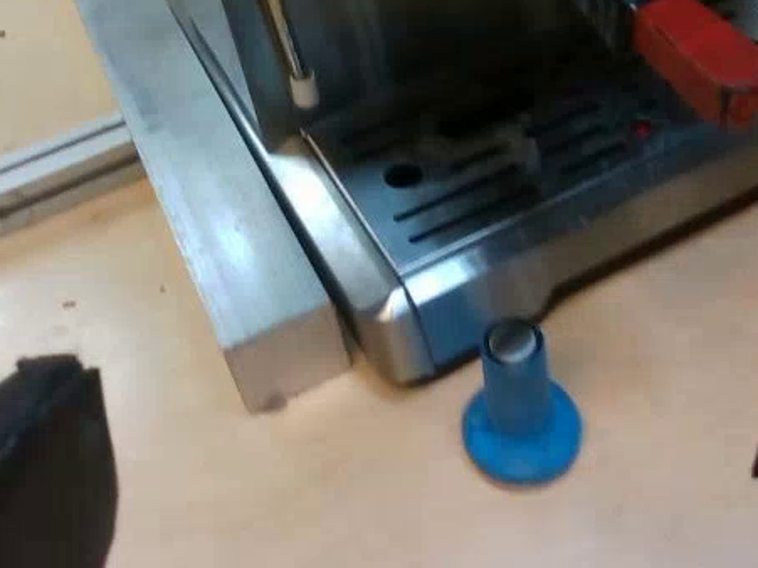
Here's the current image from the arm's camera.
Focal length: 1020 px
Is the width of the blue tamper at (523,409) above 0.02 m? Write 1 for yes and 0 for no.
1

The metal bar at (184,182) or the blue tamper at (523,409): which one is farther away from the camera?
I'd go with the metal bar.

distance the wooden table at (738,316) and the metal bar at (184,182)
~0.272 m

